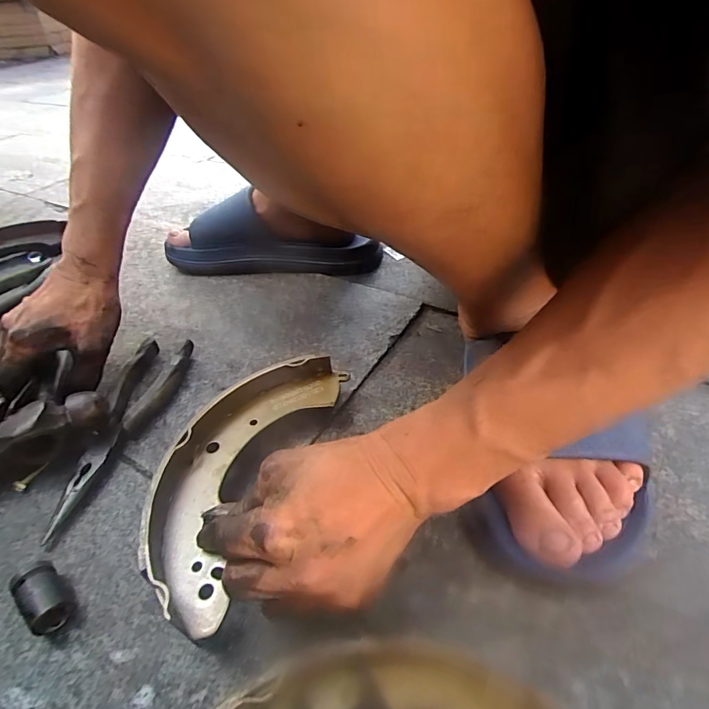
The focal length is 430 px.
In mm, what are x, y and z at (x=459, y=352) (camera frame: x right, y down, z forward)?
(101, -2, 416)

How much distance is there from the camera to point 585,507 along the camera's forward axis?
0.25 metres

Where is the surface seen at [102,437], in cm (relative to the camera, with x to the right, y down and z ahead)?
(-21.0, 6.9, 35.9)

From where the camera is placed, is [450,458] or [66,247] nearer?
[450,458]

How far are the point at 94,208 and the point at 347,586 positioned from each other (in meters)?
0.35

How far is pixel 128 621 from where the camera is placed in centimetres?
25.8

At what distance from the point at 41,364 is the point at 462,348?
1.224 ft

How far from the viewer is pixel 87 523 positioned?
0.31 metres

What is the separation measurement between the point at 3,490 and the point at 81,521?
0.253ft

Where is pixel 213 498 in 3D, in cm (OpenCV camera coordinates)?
(-9.6, 9.8, 29.3)

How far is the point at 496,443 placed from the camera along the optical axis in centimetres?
21.8

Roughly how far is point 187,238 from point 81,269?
20.4 centimetres

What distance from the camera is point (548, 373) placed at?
208 mm

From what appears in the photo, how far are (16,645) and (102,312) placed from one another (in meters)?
0.24

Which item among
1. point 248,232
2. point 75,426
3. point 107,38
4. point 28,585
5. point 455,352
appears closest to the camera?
point 107,38

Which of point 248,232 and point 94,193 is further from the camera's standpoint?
point 248,232

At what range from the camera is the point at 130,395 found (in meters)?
0.40

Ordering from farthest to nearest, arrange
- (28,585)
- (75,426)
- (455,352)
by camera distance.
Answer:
(455,352) > (75,426) > (28,585)

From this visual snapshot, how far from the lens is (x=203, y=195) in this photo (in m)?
0.80

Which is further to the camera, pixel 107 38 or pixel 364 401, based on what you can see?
pixel 364 401

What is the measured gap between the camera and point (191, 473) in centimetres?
30.9

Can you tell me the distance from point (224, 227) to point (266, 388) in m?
0.27

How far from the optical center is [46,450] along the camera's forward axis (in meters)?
0.34
